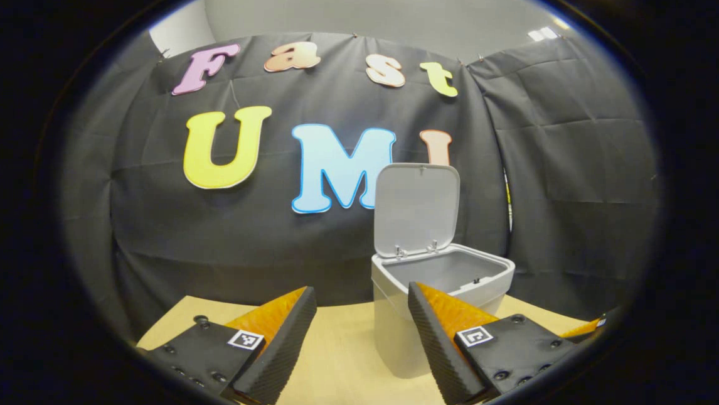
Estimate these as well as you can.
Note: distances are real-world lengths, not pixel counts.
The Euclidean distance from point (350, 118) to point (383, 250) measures 56.9 centimeters.
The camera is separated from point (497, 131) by 87.4 centimeters.
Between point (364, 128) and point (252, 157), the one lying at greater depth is point (364, 128).
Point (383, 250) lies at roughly 39.7 centimeters from the camera.
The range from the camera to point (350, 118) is 70.1 centimeters.
